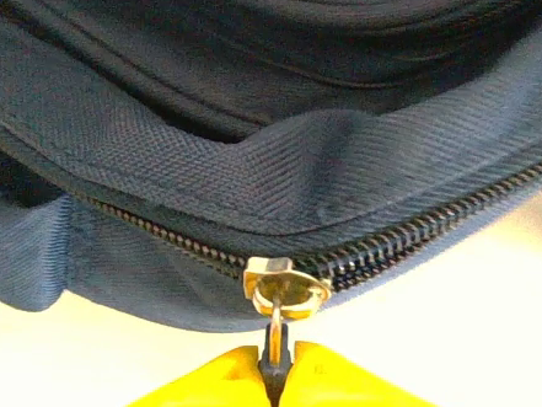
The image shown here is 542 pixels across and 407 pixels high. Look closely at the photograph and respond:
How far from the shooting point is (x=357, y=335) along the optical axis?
20.3 cm

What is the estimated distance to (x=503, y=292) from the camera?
213mm

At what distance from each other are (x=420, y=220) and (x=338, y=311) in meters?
0.118

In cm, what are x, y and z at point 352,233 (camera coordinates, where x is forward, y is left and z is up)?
(9.2, -1.5, -0.6)

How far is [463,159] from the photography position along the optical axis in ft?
0.300

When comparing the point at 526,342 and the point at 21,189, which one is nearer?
the point at 21,189

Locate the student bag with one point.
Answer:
(245, 122)

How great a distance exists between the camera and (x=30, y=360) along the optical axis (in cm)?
18.6

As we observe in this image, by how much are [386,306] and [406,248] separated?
0.383 ft

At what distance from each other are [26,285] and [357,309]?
4.99 inches

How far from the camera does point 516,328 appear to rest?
21.1cm

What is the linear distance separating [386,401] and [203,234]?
48 millimetres

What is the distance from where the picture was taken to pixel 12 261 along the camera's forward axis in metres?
0.137

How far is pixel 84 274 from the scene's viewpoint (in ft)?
0.488

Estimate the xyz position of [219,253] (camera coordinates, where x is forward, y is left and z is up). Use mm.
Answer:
(99, 11, -10)

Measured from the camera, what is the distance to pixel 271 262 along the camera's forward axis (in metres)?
0.094

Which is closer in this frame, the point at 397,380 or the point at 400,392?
the point at 400,392

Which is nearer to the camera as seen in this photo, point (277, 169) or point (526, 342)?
point (277, 169)
